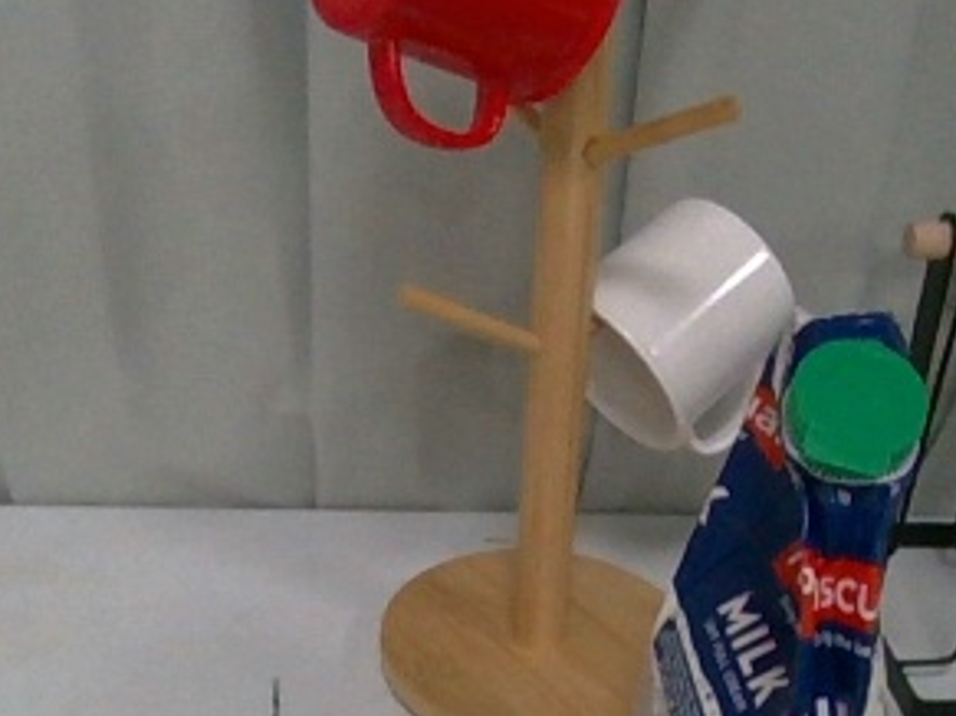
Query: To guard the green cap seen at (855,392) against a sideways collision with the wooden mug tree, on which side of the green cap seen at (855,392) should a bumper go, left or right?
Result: left
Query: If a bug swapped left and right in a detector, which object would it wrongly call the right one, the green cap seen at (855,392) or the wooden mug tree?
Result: the wooden mug tree
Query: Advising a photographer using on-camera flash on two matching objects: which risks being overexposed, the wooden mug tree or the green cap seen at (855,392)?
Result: the green cap
